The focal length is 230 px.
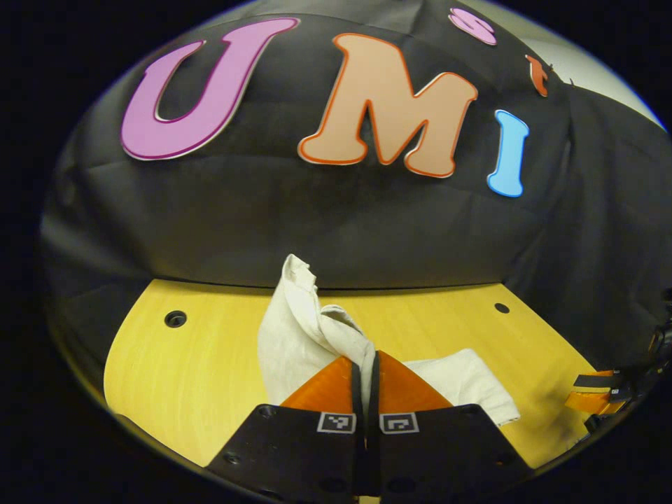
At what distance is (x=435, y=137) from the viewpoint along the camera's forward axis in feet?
1.147

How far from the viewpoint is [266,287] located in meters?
0.510

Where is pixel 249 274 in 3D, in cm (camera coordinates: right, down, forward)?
(-18.4, 5.3, 44.8)

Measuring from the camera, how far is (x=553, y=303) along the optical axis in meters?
0.506

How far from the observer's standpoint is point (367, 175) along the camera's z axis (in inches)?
14.62

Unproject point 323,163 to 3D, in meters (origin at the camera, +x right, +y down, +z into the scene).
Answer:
(-0.025, -0.164, 0.342)

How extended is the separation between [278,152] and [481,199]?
470mm

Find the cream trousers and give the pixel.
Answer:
(299, 329)

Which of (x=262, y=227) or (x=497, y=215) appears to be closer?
(x=262, y=227)

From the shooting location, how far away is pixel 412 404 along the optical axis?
0.230ft

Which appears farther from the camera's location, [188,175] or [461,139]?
[461,139]

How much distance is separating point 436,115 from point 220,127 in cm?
38.2

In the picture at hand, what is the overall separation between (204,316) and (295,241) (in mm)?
268

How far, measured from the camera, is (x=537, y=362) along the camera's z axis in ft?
1.036

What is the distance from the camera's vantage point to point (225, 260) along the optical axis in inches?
16.28

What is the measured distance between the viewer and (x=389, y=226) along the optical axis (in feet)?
1.460

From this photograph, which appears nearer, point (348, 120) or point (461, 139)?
point (348, 120)

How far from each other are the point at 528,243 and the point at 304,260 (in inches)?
29.20
